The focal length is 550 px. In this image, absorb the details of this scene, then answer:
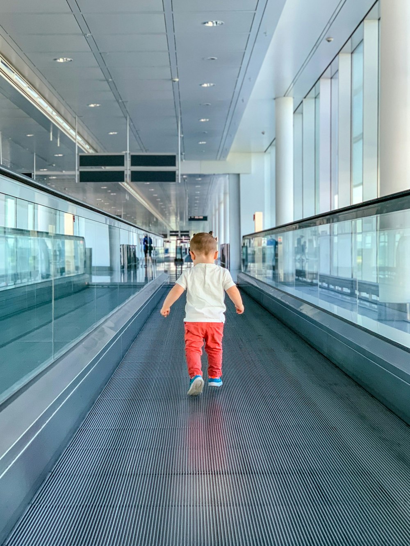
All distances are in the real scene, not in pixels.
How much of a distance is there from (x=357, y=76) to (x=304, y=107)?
17.0 ft

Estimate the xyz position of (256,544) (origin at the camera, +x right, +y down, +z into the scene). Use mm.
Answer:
(188, 989, 1993)

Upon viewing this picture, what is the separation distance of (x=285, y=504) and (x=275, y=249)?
7971 mm

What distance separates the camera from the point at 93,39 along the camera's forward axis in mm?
9906

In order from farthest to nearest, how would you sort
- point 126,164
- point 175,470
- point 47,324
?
1. point 126,164
2. point 47,324
3. point 175,470

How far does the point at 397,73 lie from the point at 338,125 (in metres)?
7.39

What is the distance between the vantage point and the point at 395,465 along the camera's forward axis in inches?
107

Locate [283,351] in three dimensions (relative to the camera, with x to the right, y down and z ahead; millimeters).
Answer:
(808, 810, 5641)

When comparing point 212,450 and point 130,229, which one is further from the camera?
point 130,229

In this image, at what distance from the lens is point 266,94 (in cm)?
1689

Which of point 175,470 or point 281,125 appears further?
point 281,125

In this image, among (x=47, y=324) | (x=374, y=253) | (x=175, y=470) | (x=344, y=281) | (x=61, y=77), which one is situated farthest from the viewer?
(x=61, y=77)

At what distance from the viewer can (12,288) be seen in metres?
2.76

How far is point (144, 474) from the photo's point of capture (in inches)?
104

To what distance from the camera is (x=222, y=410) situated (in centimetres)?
368

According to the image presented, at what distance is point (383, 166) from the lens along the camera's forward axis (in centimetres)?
835

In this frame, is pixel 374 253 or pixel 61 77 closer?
pixel 374 253

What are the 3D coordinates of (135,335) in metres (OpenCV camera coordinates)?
(-0.83, 0.75, 6.57)

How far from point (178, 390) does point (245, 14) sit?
6973mm

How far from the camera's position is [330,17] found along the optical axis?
11.6 metres

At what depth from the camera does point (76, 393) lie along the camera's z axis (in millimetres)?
3342

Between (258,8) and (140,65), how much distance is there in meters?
3.51

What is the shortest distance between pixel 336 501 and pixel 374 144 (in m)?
11.5
